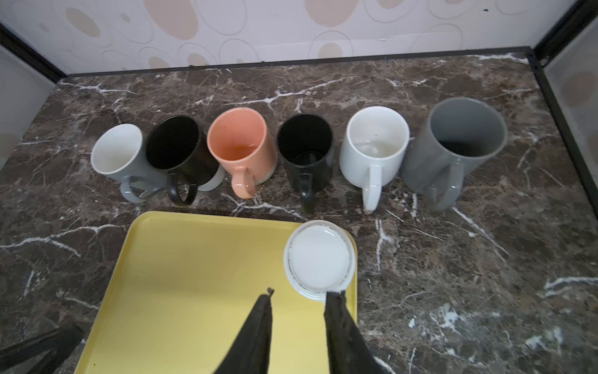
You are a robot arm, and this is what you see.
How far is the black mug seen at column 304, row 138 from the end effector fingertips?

approximately 10 in

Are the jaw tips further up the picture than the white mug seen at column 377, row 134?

no

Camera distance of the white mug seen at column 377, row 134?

approximately 13 in

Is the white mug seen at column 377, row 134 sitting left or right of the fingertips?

right

